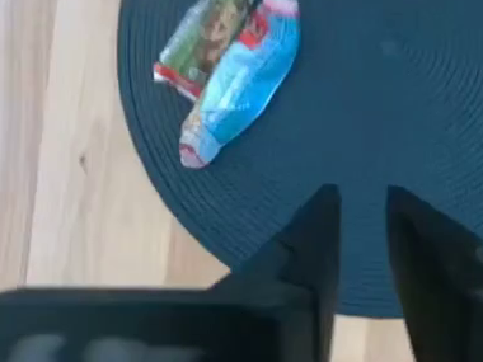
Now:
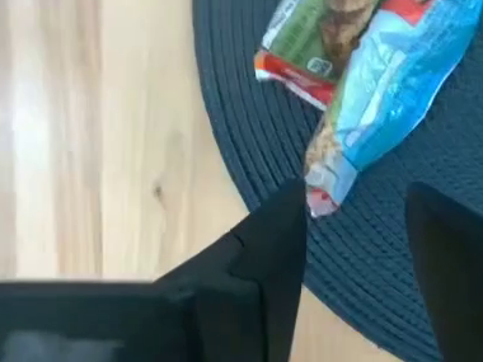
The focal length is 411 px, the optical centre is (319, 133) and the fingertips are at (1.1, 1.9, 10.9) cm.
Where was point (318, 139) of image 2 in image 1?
[190, 115]
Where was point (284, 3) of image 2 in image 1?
[175, 34]
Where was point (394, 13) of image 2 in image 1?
[242, 43]
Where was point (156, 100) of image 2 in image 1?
[87, 96]
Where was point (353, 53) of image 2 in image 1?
[216, 66]
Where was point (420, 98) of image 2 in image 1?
[260, 96]
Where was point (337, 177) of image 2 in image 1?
[202, 141]
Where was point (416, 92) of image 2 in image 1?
[257, 92]
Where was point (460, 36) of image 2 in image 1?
[283, 59]
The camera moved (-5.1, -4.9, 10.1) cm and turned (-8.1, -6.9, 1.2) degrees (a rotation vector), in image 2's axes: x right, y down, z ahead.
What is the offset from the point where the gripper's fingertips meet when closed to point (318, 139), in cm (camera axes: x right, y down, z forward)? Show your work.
Match in image 1: (190, 115)
Lens distortion: small
With the camera's turn undone = (190, 115) rotated by (8.1, 6.9, -1.2) degrees = (240, 60)
Disparity in y = 60 − 139 = -79 px
Pixels from centre = 60 − 133 = -73 px
Depth = (focal length × move down − pixels from centre × move ahead) ÷ disparity = (411 × (-4.9) − (-73) × 10.1) ÷ (-79) = (-2013.9 − (-737.3)) ÷ (-79) = -1276.6 ÷ (-79) = 16.2 cm
Right of the camera = (x − centre x) × depth ÷ focal length = (318 − 319) × 16.2 ÷ 411 = 0.0 cm
Down from the camera = (y − centre y) × depth ÷ focal length = (139 − 133) × 16.2 ÷ 411 = 0.2 cm
Offset = (right, down, depth) − fingertips = (0.0, 0.2, 16.2) − (1.1, 1.9, 10.9) = (-1.1, -1.7, 5.3) cm
Is that point where the fingertips would close? no
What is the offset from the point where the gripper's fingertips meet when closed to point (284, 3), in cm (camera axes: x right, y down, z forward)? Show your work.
Match in image 1: (175, 34)
Lens distortion: small
With the camera's turn undone = (175, 34) rotated by (8.1, 6.9, -1.2) degrees = (221, -23)
Disparity in x = 221 − 284 = -63 px
Pixels from centre = 221 − 319 = -98 px
Depth = (focal length × move right − pixels from centre × move ahead) ÷ disparity = (411 × (-5.1) − (-98) × 10.1) ÷ (-63) = (-2096.1 − (-989.8)) ÷ (-63) = -1106.3 ÷ (-63) = 17.6 cm
Right of the camera = (x − centre x) × depth ÷ focal length = (284 − 319) × 17.6 ÷ 411 = -1.5 cm
Down from the camera = (y − centre y) × depth ÷ focal length = (3 − 133) × 17.6 ÷ 411 = -5.6 cm
Offset = (right, down, depth) − fingertips = (-1.5, -5.6, 17.6) − (1.1, 1.9, 10.9) = (-2.6, -7.5, 6.7) cm
Is that point where the fingertips would close? no
